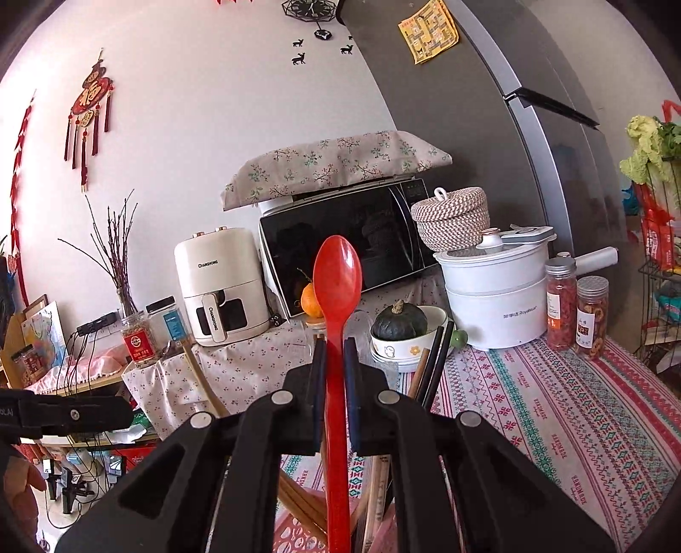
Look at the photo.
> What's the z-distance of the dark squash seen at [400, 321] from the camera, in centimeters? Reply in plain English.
The distance from the camera to the dark squash seen at [400, 321] is 43.9 cm.
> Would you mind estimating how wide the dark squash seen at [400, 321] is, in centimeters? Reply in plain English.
A grasp on the dark squash seen at [400, 321] requires a jaw opening of about 9.6 cm.
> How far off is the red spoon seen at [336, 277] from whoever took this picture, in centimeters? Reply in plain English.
Looking through the camera, the red spoon seen at [336, 277] is about 13.2 cm away.
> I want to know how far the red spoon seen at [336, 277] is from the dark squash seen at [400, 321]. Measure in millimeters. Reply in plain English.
The 3D distance between the red spoon seen at [336, 277] and the dark squash seen at [400, 321] comes to 335 mm.
